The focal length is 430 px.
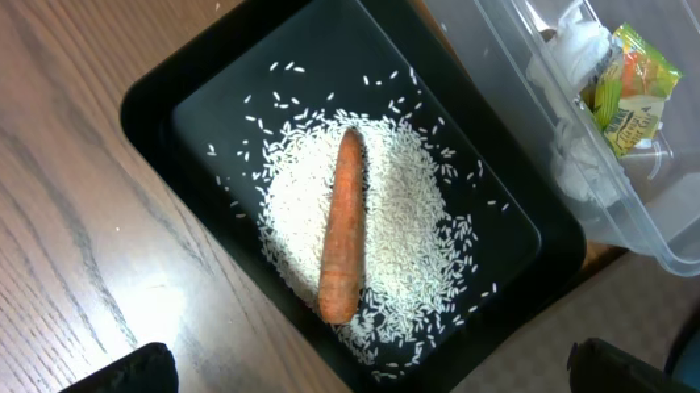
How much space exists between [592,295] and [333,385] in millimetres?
214

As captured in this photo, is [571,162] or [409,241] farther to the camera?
[409,241]

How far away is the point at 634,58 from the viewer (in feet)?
0.928

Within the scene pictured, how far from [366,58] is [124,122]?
16.3 centimetres

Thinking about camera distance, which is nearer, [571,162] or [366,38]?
[571,162]

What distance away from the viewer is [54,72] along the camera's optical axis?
28.8 centimetres

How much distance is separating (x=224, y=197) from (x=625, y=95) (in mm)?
266

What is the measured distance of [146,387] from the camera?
0.088 m

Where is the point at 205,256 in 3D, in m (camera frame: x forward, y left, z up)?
(0.296, 0.098, -0.042)

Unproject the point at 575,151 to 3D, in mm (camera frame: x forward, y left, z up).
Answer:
(256, -138, 27)

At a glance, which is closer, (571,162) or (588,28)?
(571,162)

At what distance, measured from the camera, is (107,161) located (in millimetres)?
290

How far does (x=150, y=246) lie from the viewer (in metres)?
0.292

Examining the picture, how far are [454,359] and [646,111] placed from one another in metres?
0.205

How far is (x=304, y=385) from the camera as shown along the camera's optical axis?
301mm

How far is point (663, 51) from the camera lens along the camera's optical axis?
0.959 ft

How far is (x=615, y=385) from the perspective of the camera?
71 millimetres

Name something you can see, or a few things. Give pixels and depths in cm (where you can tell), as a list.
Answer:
- yellow-green wrapper (630, 88)
- black tray (157, 95): 27.1 cm
- crumpled white tissue (578, 174): 27.1 cm
- thin orange-brown sausage (340, 226): 28.1 cm
- clear tub (683, 226)
